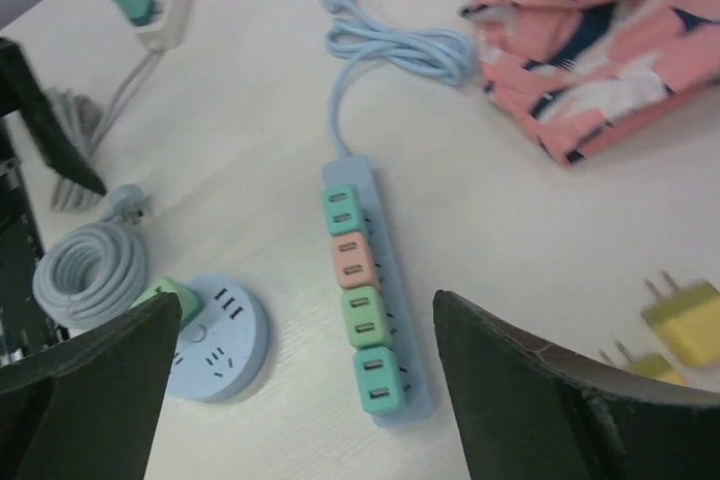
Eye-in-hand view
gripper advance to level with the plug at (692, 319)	0.066 metres
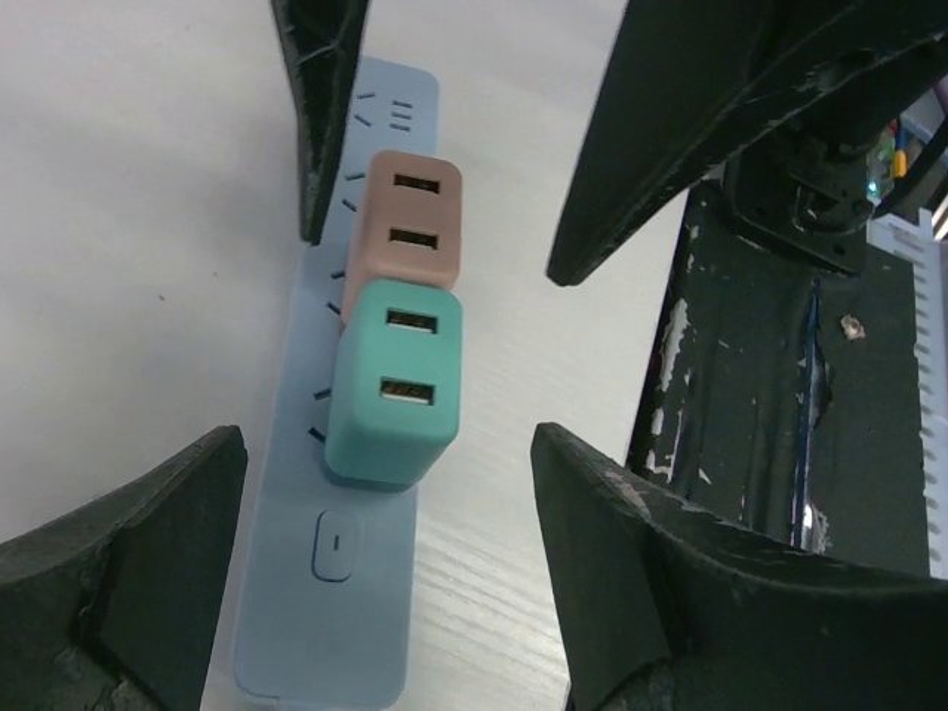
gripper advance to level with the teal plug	0.009 metres
